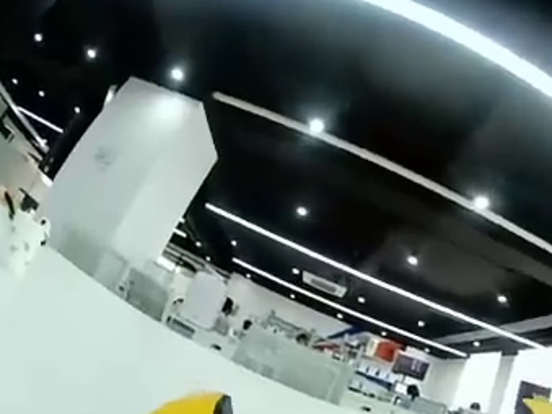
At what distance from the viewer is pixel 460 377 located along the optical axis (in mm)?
4623

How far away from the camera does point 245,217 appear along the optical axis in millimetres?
5740

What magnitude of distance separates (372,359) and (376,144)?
3.44 metres

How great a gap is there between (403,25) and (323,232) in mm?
3542

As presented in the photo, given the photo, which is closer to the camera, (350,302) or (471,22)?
(471,22)

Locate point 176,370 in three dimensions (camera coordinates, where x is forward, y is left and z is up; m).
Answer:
(0.526, 0.185, -0.268)

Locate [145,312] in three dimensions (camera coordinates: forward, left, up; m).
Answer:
(2.495, 1.068, -0.779)

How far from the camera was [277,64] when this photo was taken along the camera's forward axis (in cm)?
302.9

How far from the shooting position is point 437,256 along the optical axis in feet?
14.07

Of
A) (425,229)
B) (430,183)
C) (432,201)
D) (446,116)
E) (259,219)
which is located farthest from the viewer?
(259,219)

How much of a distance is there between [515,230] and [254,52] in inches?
118.98

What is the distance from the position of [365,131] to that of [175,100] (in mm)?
1922

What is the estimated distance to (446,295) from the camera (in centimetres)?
498.5

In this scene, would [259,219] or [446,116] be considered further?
[259,219]

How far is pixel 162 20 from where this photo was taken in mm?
3111

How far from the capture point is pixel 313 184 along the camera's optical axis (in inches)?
173.04

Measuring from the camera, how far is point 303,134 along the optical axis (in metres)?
3.71

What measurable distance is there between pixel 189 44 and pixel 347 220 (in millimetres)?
3064

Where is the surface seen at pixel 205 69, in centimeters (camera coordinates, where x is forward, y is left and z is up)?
(349.9, 82.9, 147.7)

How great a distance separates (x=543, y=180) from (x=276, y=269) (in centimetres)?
409.1

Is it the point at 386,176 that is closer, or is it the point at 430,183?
the point at 430,183

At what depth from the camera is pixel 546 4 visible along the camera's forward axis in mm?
1324

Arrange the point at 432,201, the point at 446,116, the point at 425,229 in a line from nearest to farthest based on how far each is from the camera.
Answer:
the point at 446,116 → the point at 432,201 → the point at 425,229
